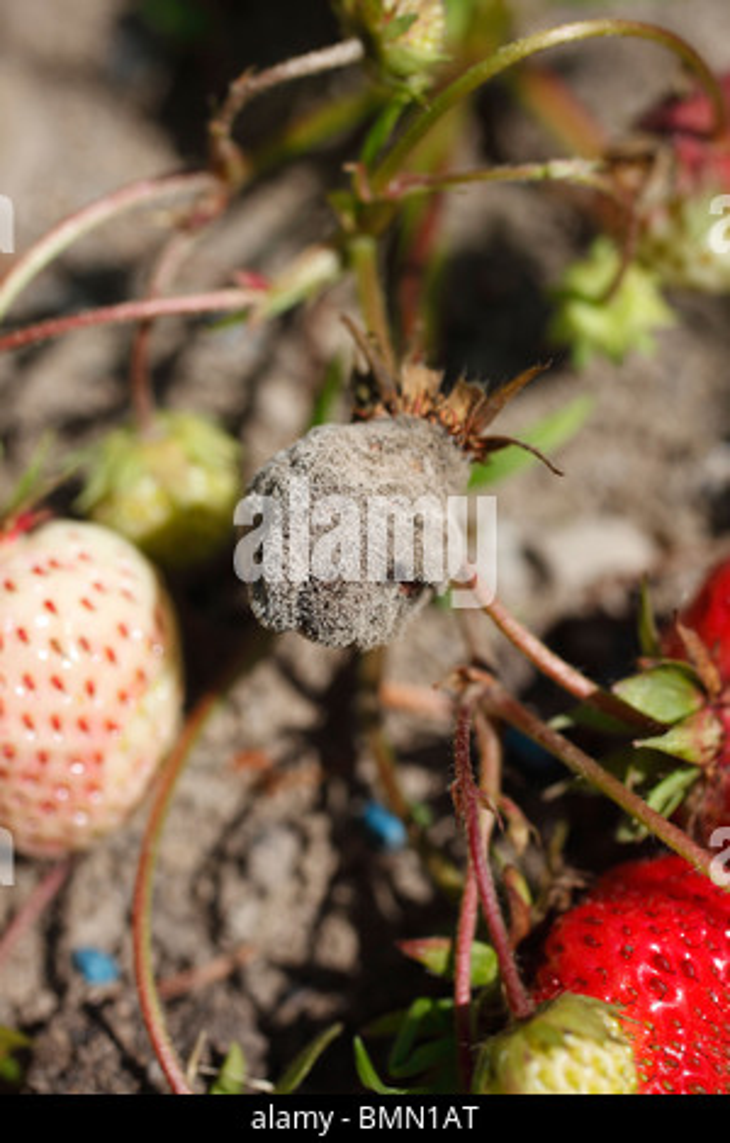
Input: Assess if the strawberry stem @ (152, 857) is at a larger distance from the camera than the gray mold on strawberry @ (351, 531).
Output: yes
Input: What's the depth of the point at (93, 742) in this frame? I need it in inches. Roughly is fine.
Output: Around 7 inches.
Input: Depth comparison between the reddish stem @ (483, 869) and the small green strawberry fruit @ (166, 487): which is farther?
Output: That's the small green strawberry fruit.
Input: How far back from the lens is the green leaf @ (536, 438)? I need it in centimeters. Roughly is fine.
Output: Roughly 18 centimeters.
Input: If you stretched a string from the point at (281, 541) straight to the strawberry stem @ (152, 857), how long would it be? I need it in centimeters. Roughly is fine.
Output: About 4 centimeters apart.
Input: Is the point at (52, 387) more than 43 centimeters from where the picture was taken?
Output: no
